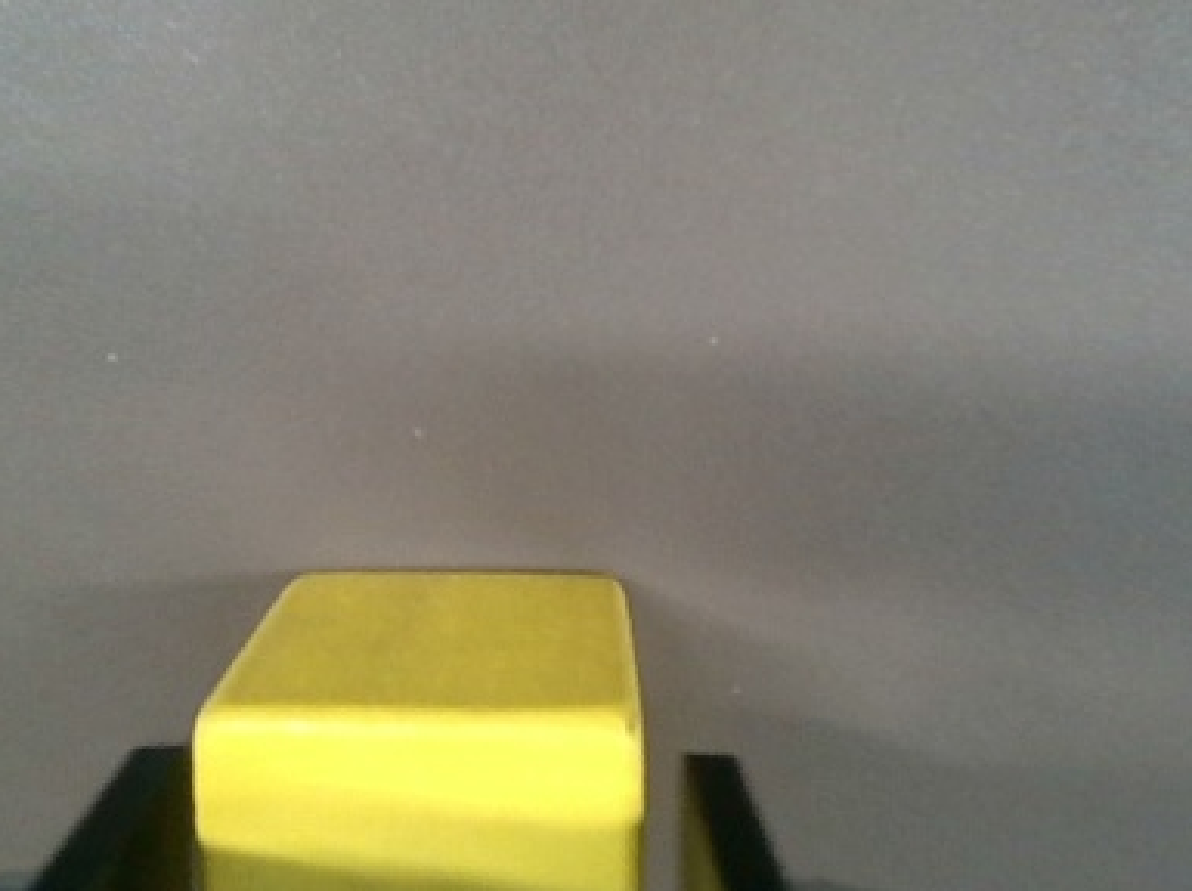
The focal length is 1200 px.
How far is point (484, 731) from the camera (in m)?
0.132
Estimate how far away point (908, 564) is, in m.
0.181
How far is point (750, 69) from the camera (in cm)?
17.1
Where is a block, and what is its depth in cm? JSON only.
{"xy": [422, 744], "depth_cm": 13.1}
